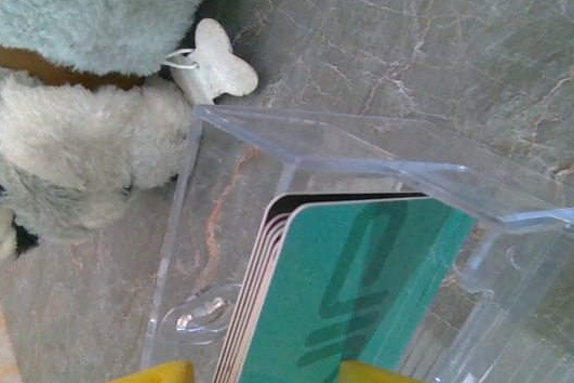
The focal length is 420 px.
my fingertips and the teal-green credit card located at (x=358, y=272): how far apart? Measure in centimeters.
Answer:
approx. 3.2 cm
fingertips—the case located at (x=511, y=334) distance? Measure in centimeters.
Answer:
approx. 8.8 cm
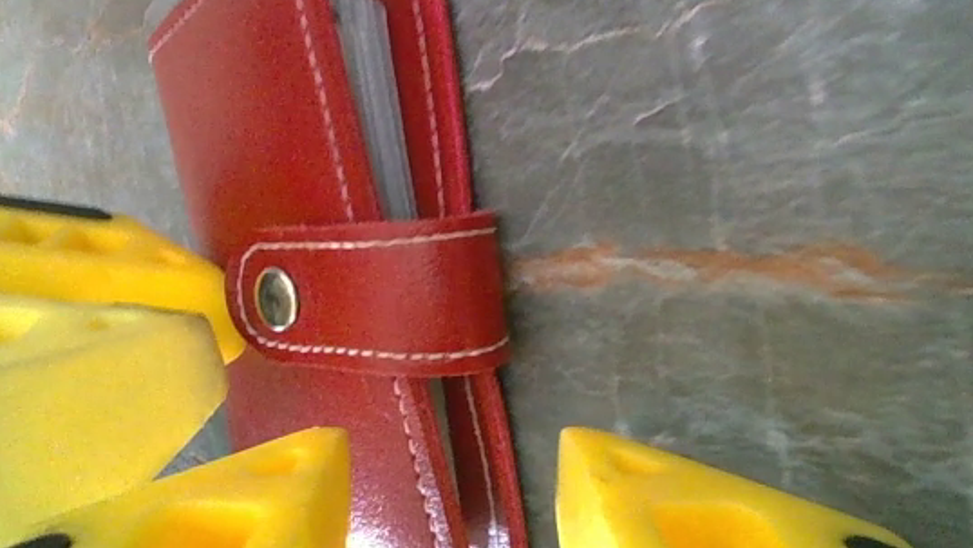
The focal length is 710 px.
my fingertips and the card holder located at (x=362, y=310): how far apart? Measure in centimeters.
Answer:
approx. 2.4 cm
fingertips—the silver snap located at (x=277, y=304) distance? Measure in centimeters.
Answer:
approx. 3.8 cm
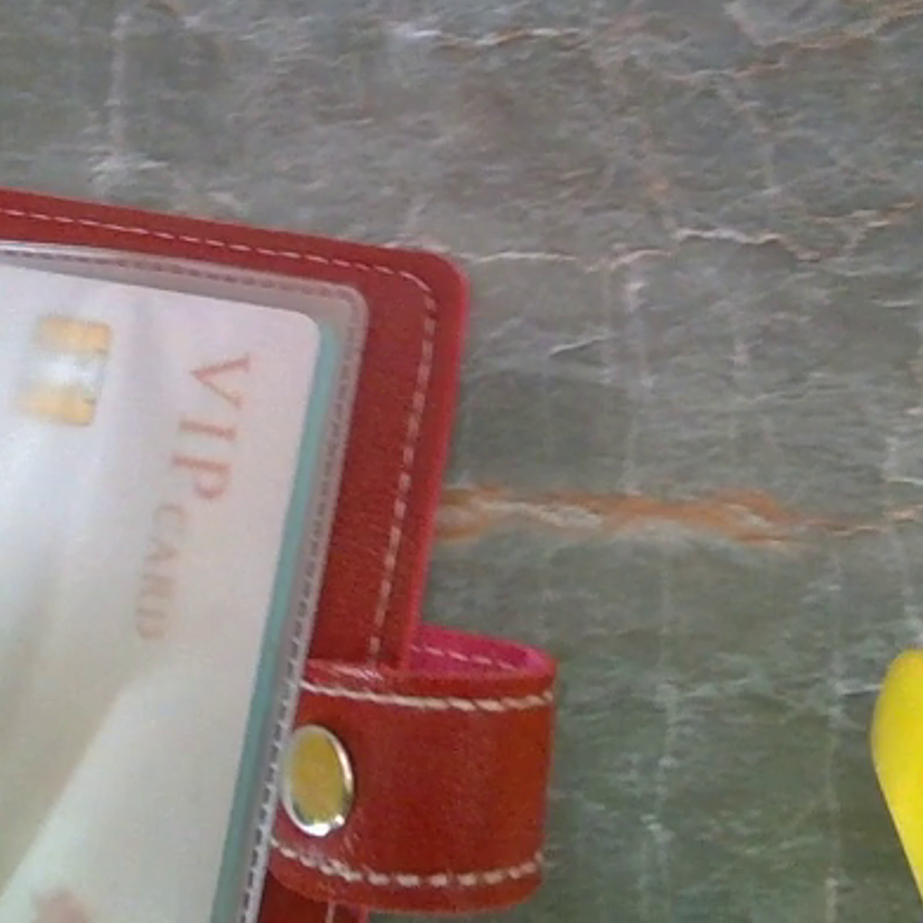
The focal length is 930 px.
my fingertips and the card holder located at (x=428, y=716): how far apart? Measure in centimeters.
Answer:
approx. 0.5 cm
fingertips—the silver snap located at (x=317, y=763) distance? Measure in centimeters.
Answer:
approx. 1.2 cm
